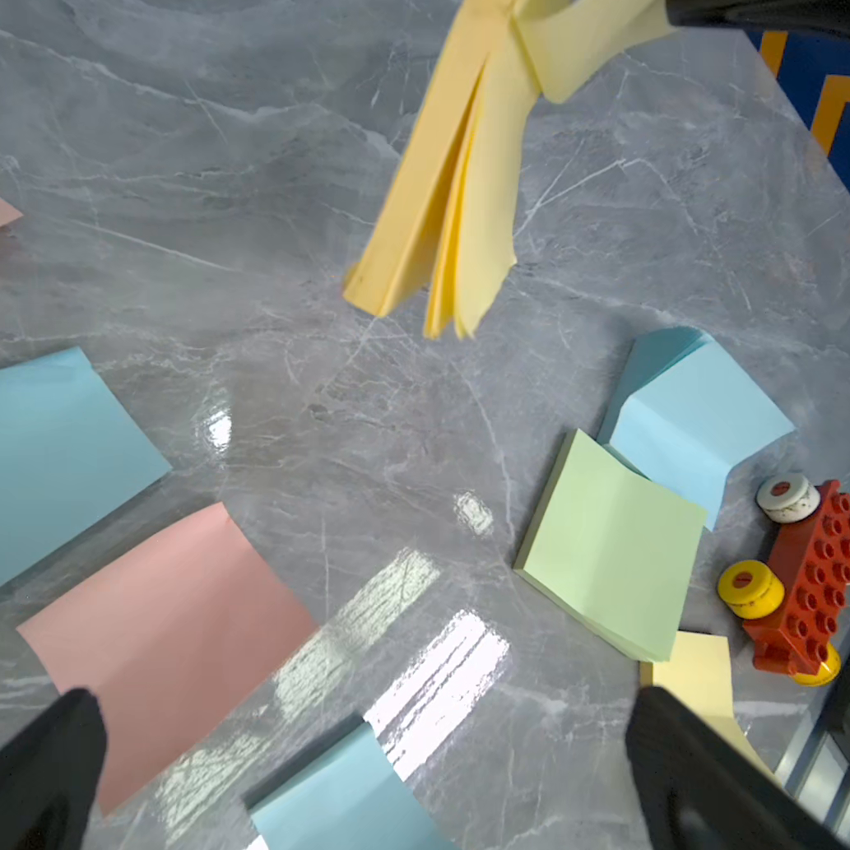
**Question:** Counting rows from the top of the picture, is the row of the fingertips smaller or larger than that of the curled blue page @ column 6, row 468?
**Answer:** larger

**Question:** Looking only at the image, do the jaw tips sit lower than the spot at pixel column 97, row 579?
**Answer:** yes

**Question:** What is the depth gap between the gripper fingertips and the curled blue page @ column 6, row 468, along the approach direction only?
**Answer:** approximately 3.9in

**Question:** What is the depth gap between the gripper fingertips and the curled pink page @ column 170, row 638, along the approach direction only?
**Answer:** approximately 3.0in

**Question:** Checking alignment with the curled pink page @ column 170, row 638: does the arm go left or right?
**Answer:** left

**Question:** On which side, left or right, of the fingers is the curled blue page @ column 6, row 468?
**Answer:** left

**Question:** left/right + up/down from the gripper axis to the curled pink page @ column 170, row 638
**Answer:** left 2.7in and down 2.7in

